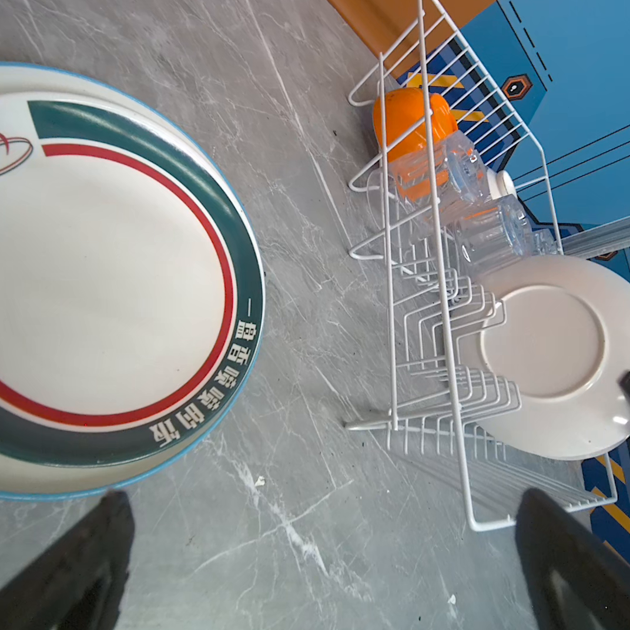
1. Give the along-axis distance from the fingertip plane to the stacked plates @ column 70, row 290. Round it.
Approximately 12 centimetres
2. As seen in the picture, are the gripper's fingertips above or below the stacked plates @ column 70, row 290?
Below
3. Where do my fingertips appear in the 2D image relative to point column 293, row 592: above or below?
Above
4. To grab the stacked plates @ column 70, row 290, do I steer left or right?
Left
